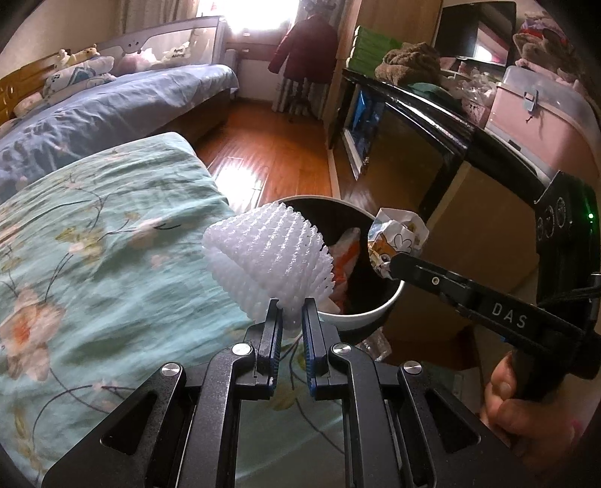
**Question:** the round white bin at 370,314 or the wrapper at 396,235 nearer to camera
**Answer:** the wrapper

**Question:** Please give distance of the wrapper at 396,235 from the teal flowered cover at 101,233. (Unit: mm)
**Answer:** 274 millimeters

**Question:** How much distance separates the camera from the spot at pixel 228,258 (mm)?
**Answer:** 113 millimeters

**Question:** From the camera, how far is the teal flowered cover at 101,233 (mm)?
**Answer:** 180 millimeters

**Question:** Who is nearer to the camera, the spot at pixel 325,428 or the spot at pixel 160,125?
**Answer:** the spot at pixel 325,428

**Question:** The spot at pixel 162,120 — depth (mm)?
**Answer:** 755 millimeters

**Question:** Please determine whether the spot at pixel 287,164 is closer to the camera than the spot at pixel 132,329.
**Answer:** no

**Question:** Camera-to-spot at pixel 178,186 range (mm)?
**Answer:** 247 millimeters

